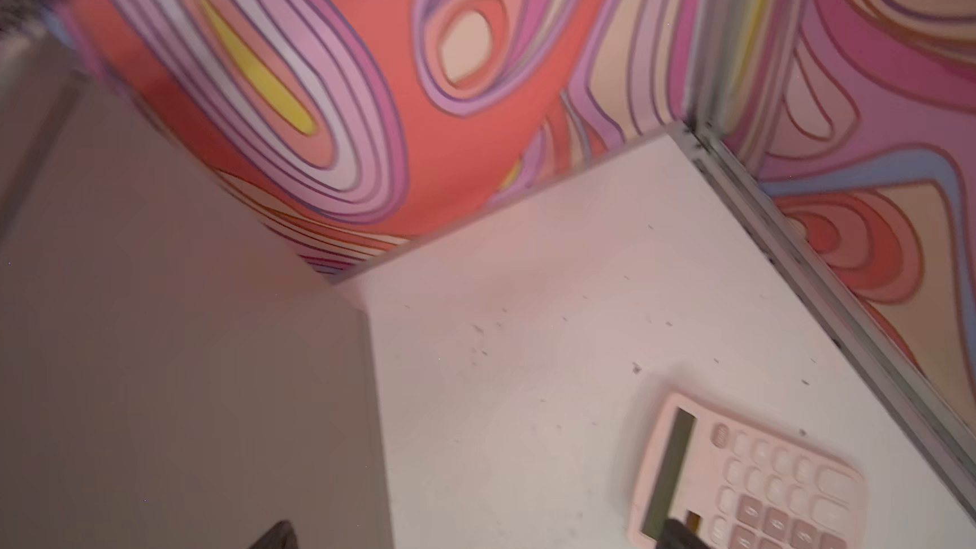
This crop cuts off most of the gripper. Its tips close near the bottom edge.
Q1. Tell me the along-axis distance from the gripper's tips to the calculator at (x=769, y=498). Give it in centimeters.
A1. 13.6 centimeters

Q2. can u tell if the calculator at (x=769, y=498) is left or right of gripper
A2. Right

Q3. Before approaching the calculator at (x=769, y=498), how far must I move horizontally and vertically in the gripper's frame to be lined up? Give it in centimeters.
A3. Right: 22.8 centimeters and down: 15.0 centimeters

